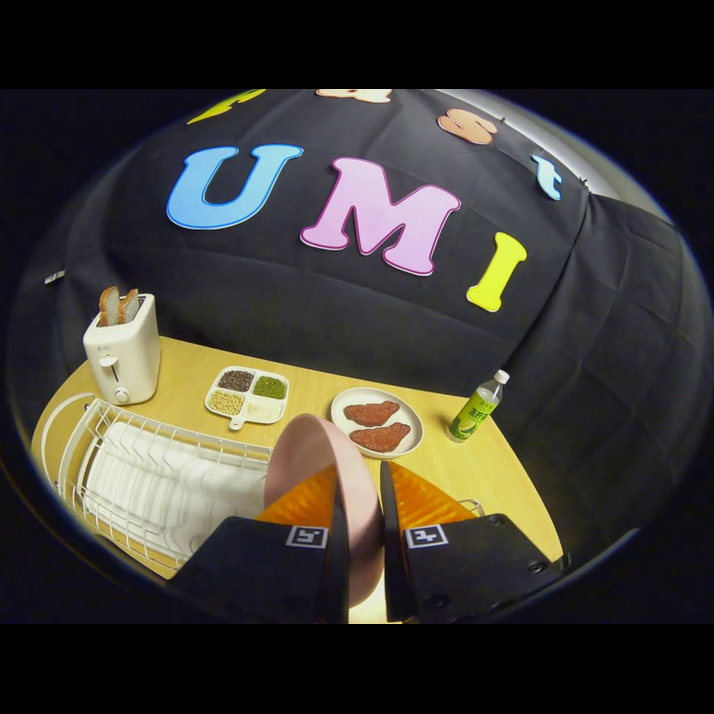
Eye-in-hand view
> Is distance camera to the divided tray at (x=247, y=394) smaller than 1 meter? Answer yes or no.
yes
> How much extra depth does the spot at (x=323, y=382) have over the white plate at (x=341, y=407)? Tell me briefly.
0.073 meters behind.
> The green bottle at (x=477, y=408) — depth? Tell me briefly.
Somewhere near 0.446 meters.
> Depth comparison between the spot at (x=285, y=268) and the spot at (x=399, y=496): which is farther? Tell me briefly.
The spot at (x=285, y=268), by depth.
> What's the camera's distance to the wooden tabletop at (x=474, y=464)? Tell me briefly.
Estimated at 0.434 meters.
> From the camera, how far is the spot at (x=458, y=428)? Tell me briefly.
I'd say 0.476 meters.
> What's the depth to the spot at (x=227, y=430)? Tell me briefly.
Approximately 0.339 meters.
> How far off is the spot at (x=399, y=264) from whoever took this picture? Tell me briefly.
0.533 meters, roughly.
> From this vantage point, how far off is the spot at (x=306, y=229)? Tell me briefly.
Approximately 0.440 meters.
